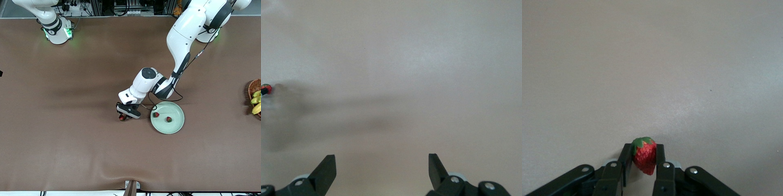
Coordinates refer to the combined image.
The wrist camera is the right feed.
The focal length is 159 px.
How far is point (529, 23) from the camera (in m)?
0.212
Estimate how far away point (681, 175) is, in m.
0.113
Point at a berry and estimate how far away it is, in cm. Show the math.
Location: (645, 155)
Edges: (643, 137), (643, 172)
Apparent span = 172 − 137 = 35 px
Actual span ≈ 3.3 cm
Depth = focal length × actual span / apparent span = 159 × 3.3 / 35 = 15.0 cm
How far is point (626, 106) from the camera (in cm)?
20.5
